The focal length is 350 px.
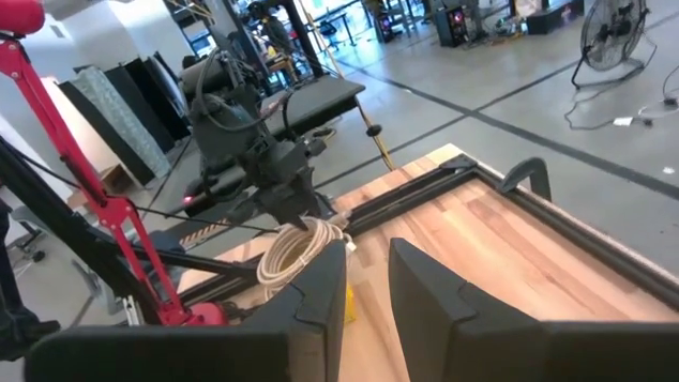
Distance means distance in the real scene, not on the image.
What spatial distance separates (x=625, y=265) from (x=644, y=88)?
2596 mm

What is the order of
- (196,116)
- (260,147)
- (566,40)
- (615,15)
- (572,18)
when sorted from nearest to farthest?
1. (196,116)
2. (260,147)
3. (615,15)
4. (566,40)
5. (572,18)

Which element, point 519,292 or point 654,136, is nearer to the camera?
point 519,292

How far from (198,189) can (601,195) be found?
1.839 m

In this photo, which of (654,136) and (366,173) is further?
(366,173)

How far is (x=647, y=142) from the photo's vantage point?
6.119ft

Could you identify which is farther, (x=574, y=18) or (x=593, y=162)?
(x=574, y=18)

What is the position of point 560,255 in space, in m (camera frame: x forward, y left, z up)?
(0.498, -0.319, -0.093)

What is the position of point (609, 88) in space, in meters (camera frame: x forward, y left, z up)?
(2.453, -1.912, 0.727)

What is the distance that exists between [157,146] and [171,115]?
57.9 centimetres

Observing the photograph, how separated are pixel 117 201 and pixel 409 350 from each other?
555mm

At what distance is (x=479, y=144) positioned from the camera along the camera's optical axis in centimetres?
253.1

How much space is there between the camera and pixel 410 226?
2.247 ft

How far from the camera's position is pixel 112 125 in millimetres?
4853

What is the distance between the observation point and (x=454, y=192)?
71.9 centimetres

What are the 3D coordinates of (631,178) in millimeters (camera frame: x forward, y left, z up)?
(1710, -1441, 63)

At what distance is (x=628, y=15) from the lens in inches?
94.17

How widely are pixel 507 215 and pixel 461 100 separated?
2986mm

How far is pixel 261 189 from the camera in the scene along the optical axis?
483 mm

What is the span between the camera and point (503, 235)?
570 mm

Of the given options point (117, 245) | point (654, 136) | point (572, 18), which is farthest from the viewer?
point (572, 18)

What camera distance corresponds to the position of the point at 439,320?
0.071 m

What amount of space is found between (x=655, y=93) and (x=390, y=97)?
254.1cm
